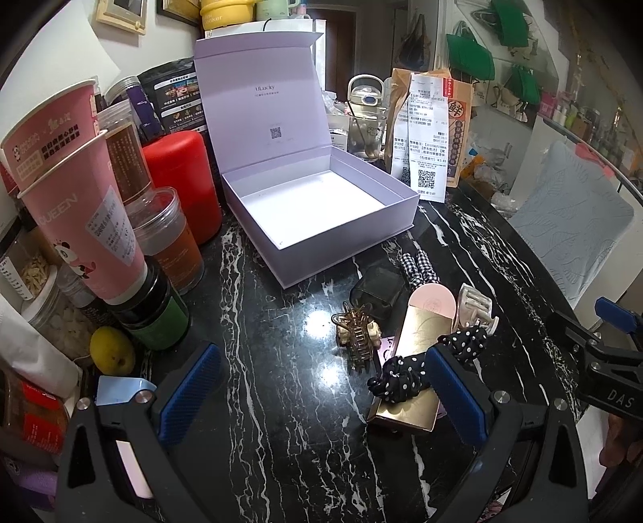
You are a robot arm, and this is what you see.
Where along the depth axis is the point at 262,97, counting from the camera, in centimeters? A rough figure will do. 34 cm
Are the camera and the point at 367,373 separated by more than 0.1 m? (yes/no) yes
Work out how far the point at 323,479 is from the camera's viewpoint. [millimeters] 150 mm
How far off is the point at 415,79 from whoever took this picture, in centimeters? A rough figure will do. 32 cm
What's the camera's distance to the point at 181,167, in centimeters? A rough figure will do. 24 cm
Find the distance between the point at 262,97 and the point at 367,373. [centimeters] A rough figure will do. 44 cm
